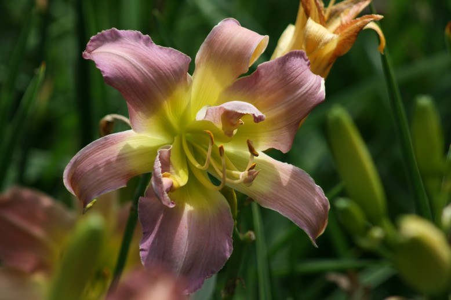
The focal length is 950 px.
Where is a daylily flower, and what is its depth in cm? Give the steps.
Position in the image: (200, 142)
Endpoints: (193, 290), (221, 21)
Size in the image = √((221 - 193)² + (290 - 21)²) = 270 px
True size ≈ 14.1 cm
Distance from the camera = focal length × true size / size in the image = 950 × 14.1 / 270 = 49.6 cm
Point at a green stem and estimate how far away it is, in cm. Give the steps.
Position in the image: (404, 136)
Endpoints: (371, 4), (426, 218)
Size in the image = √((426 - 371)² + (218 - 4)²) = 221 px
True size ≈ 12.4 cm
Distance from the camera = focal length × true size / size in the image = 950 × 12.4 / 221 = 53.3 cm
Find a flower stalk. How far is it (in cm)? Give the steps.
Position in the image: (128, 233)
Endpoints: (111, 293), (145, 174)
Size in the image = √((145 - 111)² + (293 - 174)²) = 124 px
True size ≈ 6.5 cm
Distance from the camera = focal length × true size / size in the image = 950 × 6.5 / 124 = 49.8 cm
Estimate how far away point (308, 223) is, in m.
0.489
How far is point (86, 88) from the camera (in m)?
0.687
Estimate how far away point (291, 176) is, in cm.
50.1
